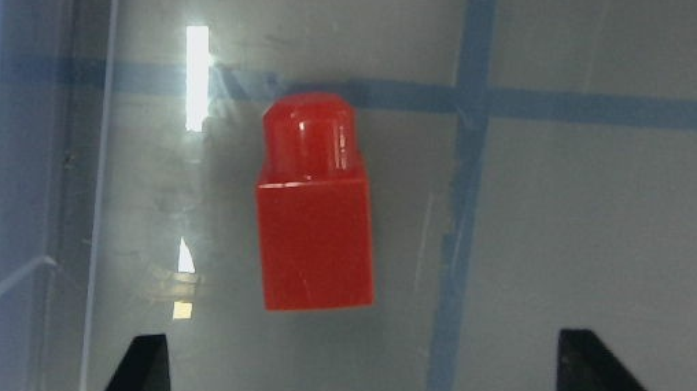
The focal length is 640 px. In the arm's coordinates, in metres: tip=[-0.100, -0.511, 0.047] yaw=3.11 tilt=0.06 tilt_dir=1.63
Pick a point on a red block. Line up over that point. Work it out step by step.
Red block: at (317, 211)
Where the gripper would land: (347, 267)
Offset right in the image ≈ -0.010 m
Offset up in the image ≈ 0.032 m
Image right, in the arm's axes = (cos(yaw), sin(yaw)) = (cos(3.11), sin(3.11)) = (-1.000, 0.032)
Image up, in the arm's axes = (-sin(yaw), cos(yaw)) = (-0.032, -1.000)
Move = offset right × image right + offset up × image up = -0.010 × (-1.000, 0.032) + 0.032 × (-0.032, -1.000) = (0.009, -0.032) m
Target = tip + move = (-0.100, -0.511) + (0.009, -0.032) = (-0.091, -0.543) m
Distance to move = √(0.009² + (-0.032)²) = 0.033 m
Already lined up (within 0.02 m)? 0.033 ≥ 0.02, so no
